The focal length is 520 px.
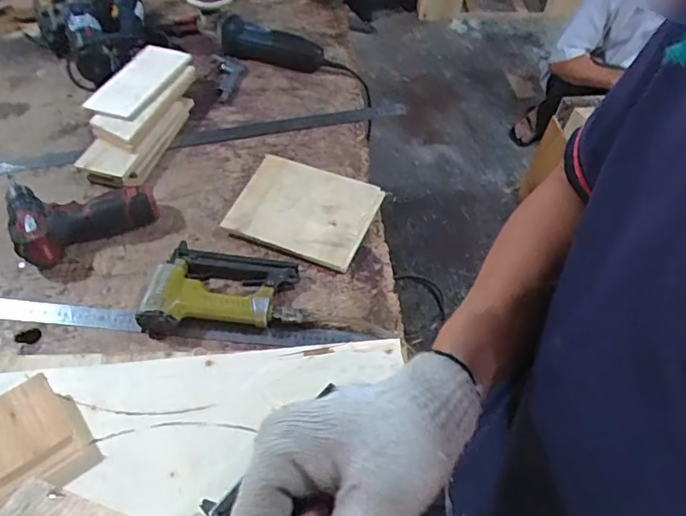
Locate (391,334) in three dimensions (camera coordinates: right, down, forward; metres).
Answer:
(0.065, 0.102, 0.697)

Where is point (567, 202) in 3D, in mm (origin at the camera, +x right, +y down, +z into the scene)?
(165, -41, 386)

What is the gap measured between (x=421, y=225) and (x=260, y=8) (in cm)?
83.4

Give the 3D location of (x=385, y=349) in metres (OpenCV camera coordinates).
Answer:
(0.053, 0.115, 0.652)

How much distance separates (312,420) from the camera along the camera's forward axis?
256 millimetres

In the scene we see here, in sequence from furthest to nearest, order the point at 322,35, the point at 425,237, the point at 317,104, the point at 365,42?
the point at 365,42
the point at 425,237
the point at 322,35
the point at 317,104

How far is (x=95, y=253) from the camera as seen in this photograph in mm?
773

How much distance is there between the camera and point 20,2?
2.289 m

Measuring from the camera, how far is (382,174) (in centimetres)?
187.4

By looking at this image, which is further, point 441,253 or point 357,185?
point 441,253

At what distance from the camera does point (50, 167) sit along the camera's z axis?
0.878 metres

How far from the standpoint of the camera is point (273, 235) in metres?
0.772

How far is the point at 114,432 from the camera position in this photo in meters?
0.588

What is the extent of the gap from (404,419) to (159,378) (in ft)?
1.485

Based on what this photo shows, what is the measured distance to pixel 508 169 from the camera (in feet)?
6.038

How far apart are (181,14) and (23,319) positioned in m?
0.798

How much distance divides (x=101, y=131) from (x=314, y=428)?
2.608ft

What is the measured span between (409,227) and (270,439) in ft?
4.811

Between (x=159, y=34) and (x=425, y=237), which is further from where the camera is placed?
(x=425, y=237)

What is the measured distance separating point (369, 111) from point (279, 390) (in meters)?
0.552

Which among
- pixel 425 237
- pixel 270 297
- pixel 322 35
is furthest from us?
pixel 425 237

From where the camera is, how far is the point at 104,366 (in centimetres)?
63.8

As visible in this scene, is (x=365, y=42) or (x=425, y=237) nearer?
(x=425, y=237)
